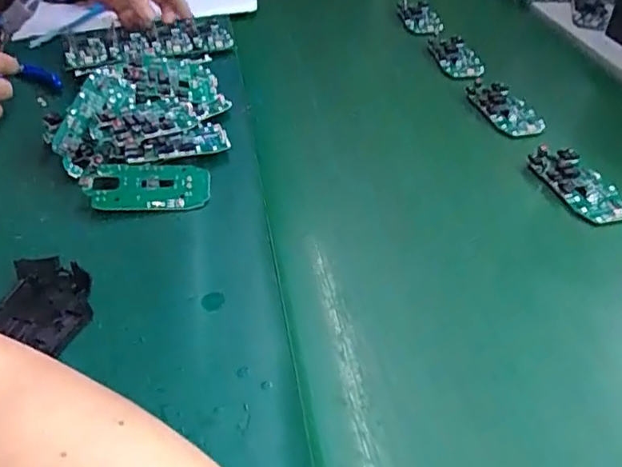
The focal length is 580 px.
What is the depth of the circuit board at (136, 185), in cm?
45.5
